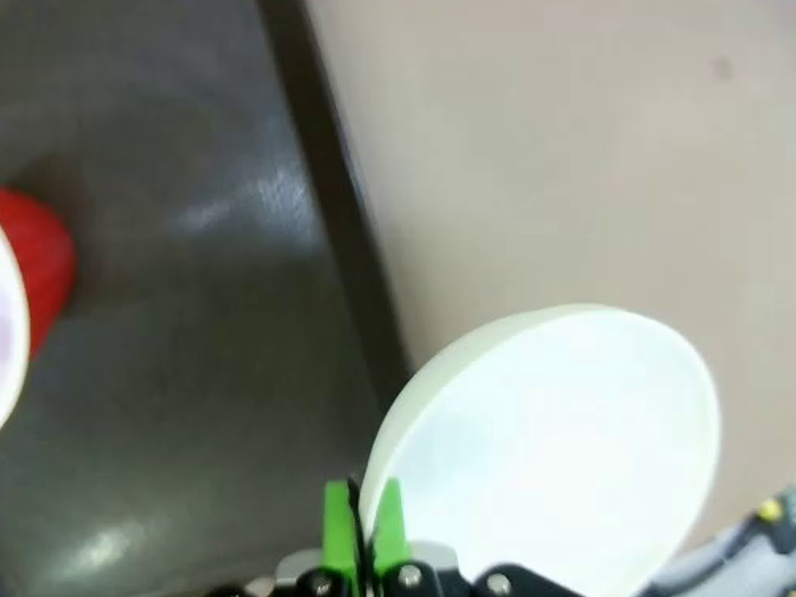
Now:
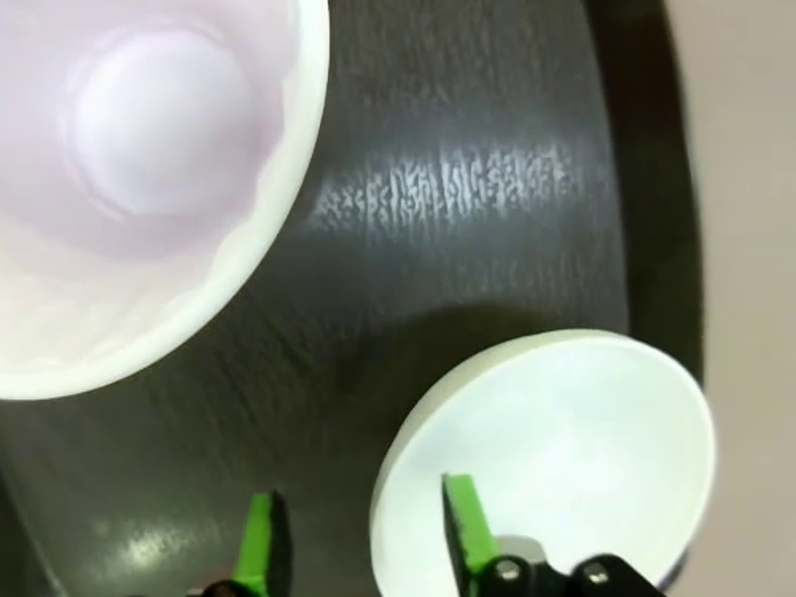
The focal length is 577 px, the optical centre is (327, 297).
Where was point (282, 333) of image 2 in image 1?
[83, 371]
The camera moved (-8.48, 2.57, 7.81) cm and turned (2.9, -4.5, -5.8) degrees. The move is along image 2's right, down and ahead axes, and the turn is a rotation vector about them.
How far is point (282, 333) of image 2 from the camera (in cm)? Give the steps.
Same point in image 1: (83, 371)
Lens distortion: too large to triangulate
Estimated depth ≈ 18.6 cm
